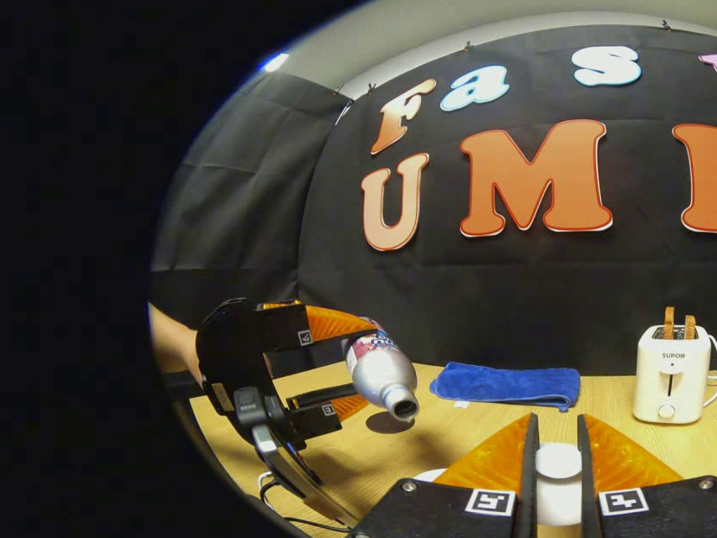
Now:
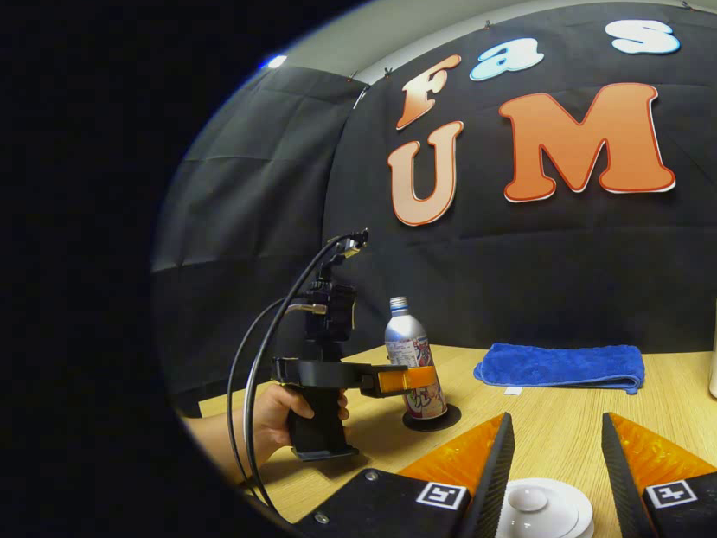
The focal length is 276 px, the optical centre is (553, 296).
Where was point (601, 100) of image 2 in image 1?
[552, 139]
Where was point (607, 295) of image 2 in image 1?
[548, 322]
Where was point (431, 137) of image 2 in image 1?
[400, 167]
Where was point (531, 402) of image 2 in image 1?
[475, 415]
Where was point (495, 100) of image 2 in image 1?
[459, 133]
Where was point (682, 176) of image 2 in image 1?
[620, 214]
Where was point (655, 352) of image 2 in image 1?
[593, 374]
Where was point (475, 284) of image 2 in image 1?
[433, 307]
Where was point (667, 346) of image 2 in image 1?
[605, 369]
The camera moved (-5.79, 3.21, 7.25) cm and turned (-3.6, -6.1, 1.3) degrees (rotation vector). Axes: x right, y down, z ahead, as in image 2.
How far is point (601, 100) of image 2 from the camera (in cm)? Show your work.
Same point in image 1: (552, 139)
Lens distortion: too large to triangulate
Depth by eye ~ 45.9 cm
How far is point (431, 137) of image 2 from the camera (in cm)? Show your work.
Same point in image 1: (400, 167)
Lens distortion: too large to triangulate
Depth by eye ~ 60.1 cm
